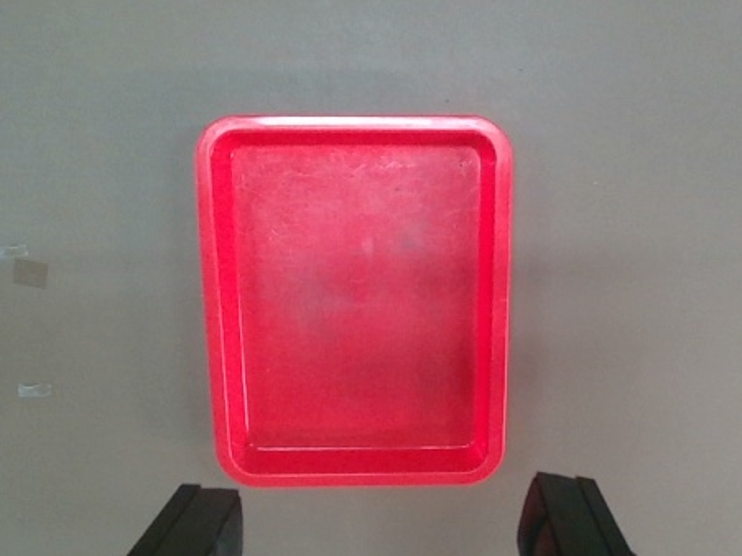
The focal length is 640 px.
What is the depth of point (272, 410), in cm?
60.0
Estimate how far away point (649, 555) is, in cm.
64.8
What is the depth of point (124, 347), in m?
0.587
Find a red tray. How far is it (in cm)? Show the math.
Location: (227, 306)
Edge pixels: (354, 117), (354, 486)
Size in the image = 486 - 117 = 369 px
Actual size: about 33.1 cm
Distance from the camera = focal length * actual size / size in the image = 640 * 33.1 / 369 = 57.4 cm
